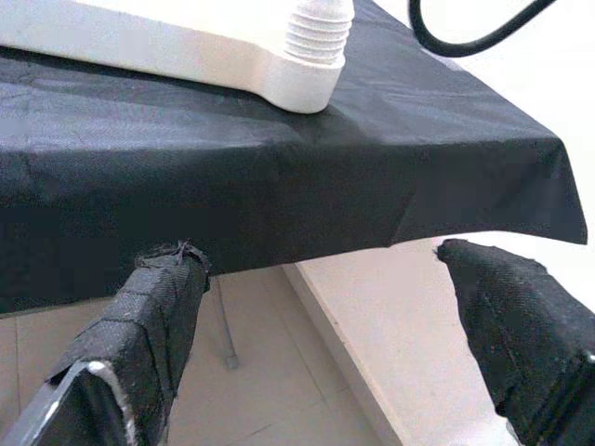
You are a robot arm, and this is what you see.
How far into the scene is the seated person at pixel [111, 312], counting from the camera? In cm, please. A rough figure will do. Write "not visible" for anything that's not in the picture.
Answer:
not visible
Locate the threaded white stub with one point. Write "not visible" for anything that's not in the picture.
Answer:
[318, 33]
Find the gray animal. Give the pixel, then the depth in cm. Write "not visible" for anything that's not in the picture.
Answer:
not visible
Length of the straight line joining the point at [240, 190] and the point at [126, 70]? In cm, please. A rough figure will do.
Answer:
11
